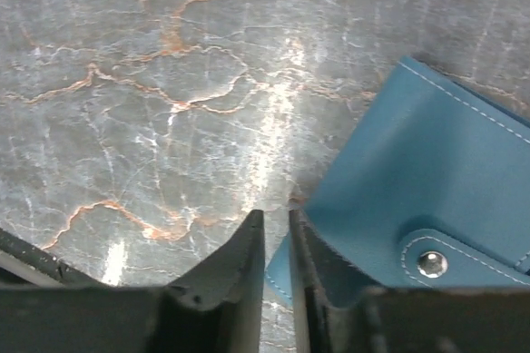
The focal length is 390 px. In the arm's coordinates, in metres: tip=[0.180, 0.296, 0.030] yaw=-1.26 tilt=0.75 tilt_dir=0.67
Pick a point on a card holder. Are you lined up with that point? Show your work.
Card holder: pixel (451, 176)
Spot straight below the gripper: (292, 204)
Error right in the image ≈ 0.060 m
Error up in the image ≈ 0.020 m
Image right, in the arm's axes = (cos(yaw), sin(yaw)) = (cos(-1.26), sin(-1.26)) = (0.306, -0.952)
Image up, in the arm's axes = (-sin(yaw), cos(yaw)) = (0.952, 0.306)
Move = error right × image right + error up × image up = 0.060 × (0.306, -0.952) + 0.020 × (0.952, 0.306) = (0.037, -0.051) m
New position = tip + move = (0.180, 0.296) + (0.037, -0.051) = (0.217, 0.245) m
Distance to move = √(0.037² + (-0.051)²) = 0.063 m
Lined up (within 0.02 m)? 0.063 ≥ 0.02, so no
